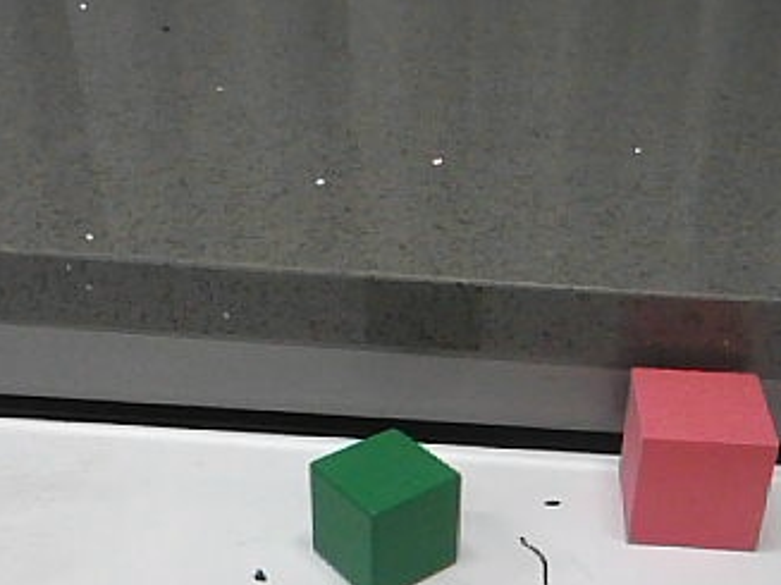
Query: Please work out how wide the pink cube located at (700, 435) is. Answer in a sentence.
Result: My estimate is 6.4 cm.
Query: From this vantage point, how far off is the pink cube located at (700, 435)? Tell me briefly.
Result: Approximately 50.9 cm.
